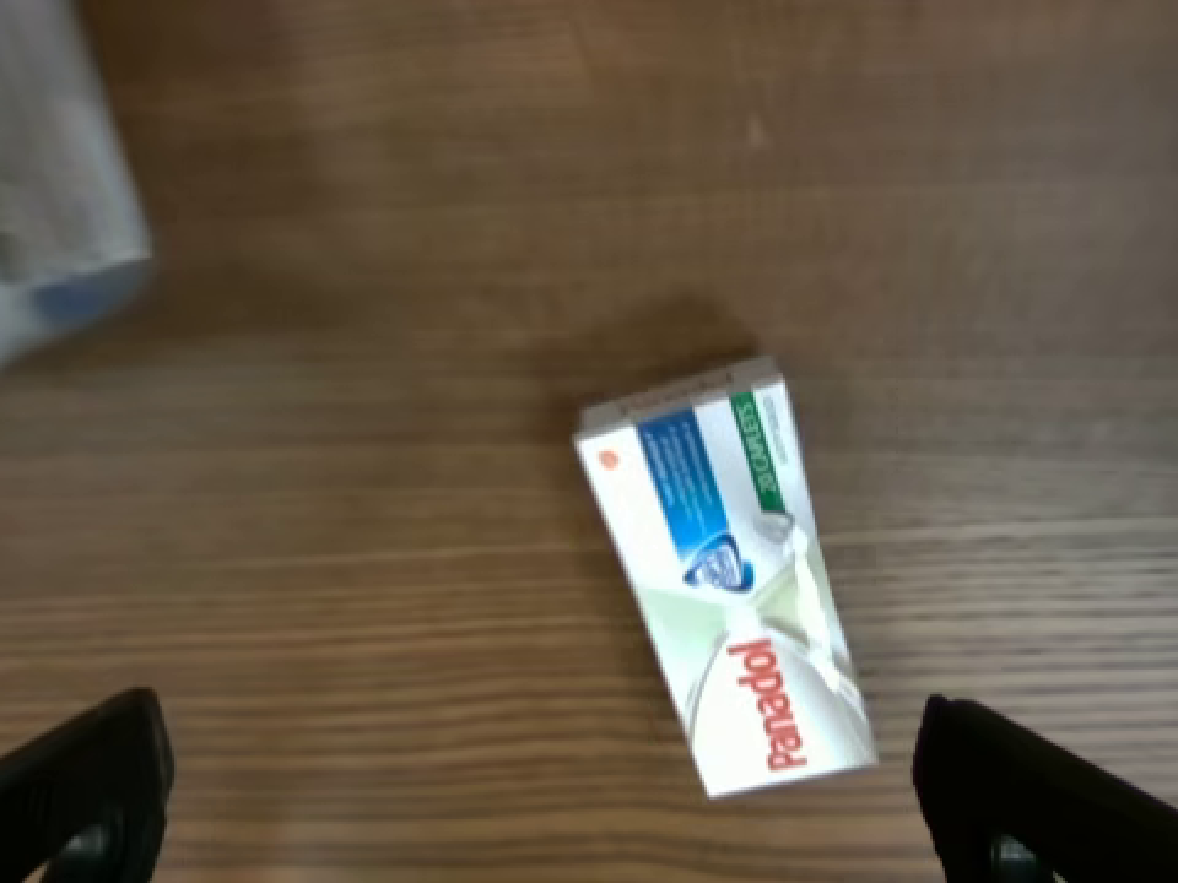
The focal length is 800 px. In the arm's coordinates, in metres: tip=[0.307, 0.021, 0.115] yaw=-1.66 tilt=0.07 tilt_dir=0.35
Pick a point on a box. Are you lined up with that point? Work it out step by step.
Box: at (693, 462)
Where the gripper would land: (578, 420)
Error right in the image ≈ 0.028 m
Error up in the image ≈ -0.007 m
Image right, in the arm's axes = (cos(yaw), sin(yaw)) = (cos(-1.66), sin(-1.66)) = (-0.089, -0.996)
Image up, in the arm's axes = (-sin(yaw), cos(yaw)) = (0.996, -0.089)
Move = error right * image right + error up * image up = 0.028 * (-0.089, -0.996) + (-0.007) * (0.996, -0.089) = (-0.009, -0.027) m
New position = tip + move = (0.307, 0.021) + (-0.009, -0.027) = (0.298, -0.006) m
Distance to move = sqrt((-0.009)^2 + (-0.027)^2) = 0.028 m
Lined up (within 0.02 m)? 0.028 >= 0.02, so no
